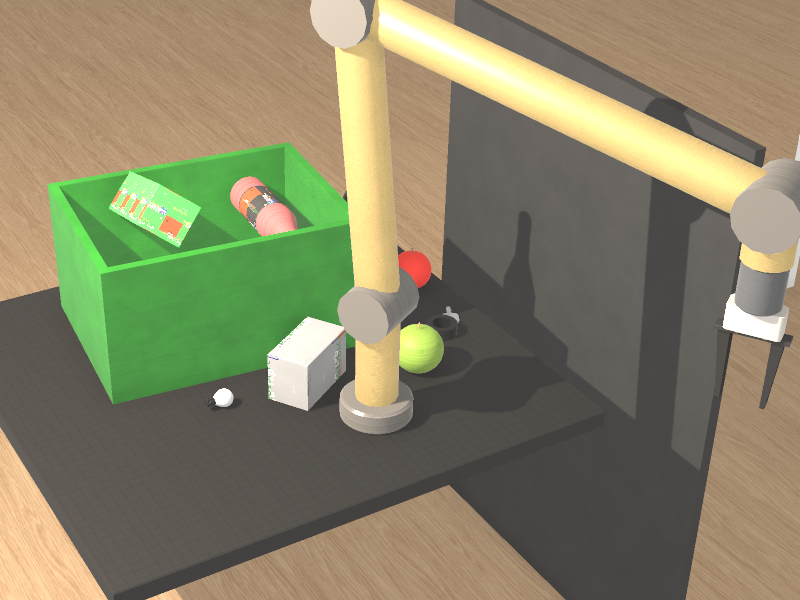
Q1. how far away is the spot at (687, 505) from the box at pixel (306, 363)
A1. Approximately 2.4 feet

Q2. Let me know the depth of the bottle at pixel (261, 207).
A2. Approximately 7.2 feet

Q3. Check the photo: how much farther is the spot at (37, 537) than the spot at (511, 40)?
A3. Approximately 1.4 feet

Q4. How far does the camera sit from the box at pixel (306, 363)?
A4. Approximately 6.6 feet

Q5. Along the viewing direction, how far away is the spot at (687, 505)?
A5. Approximately 7.5 feet

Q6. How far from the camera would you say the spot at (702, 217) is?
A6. Approximately 6.8 feet

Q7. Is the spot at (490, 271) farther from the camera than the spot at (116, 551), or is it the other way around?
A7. The spot at (490, 271)

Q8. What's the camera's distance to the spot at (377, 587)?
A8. Approximately 8.9 feet

